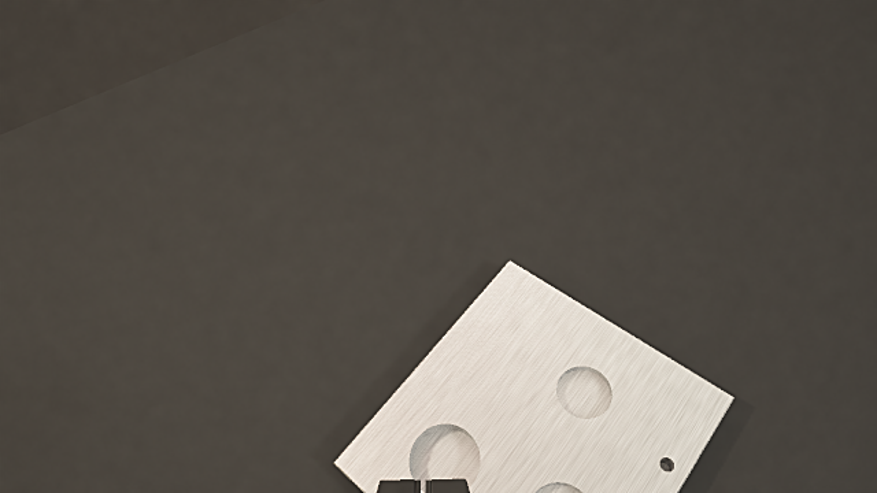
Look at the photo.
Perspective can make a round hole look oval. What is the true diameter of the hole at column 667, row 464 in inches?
0.2
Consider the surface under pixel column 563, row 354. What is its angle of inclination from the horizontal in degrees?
0
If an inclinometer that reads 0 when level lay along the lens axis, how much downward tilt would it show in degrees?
55
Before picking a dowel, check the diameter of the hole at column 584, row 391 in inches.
0.9
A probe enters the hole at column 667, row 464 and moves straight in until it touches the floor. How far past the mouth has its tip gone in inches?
0.3
